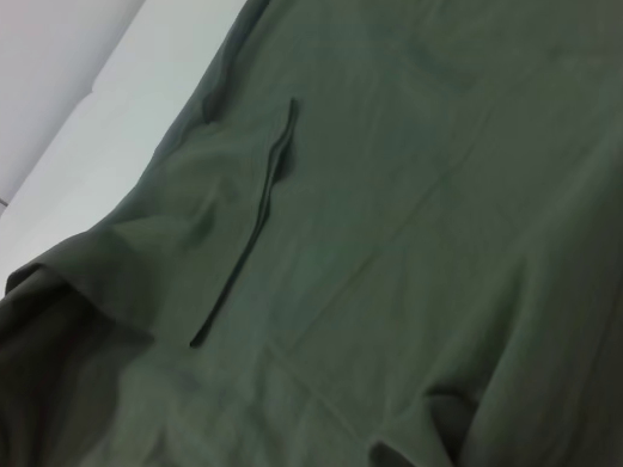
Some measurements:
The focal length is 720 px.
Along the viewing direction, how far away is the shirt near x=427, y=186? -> 0.335 metres
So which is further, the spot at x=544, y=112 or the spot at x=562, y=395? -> the spot at x=544, y=112
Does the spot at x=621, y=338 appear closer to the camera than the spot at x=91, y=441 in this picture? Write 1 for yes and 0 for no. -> 1
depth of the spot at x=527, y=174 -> 0.293 metres
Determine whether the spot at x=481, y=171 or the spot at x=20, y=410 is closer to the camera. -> the spot at x=481, y=171
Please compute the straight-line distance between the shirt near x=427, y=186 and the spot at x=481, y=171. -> 0.029 metres
